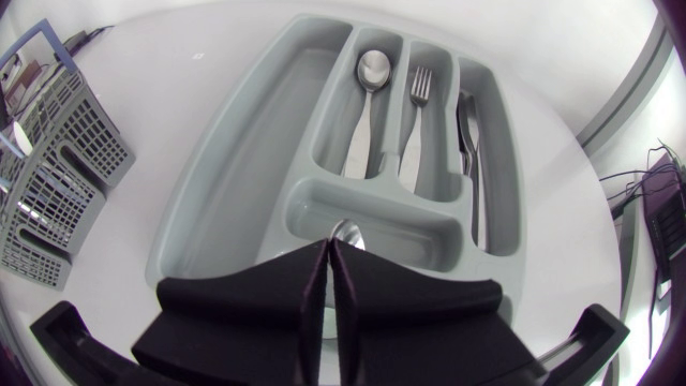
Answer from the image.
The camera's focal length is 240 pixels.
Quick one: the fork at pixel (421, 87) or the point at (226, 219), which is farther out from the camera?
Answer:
the fork at pixel (421, 87)
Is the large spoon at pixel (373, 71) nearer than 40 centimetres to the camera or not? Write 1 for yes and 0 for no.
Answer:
1
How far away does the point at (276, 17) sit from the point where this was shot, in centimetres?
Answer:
approximately 39.0 centimetres
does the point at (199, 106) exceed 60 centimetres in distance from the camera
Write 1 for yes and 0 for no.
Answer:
0
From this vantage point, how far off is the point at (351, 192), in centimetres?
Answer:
approximately 16.7 centimetres
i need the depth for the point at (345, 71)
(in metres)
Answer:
approximately 0.224 metres
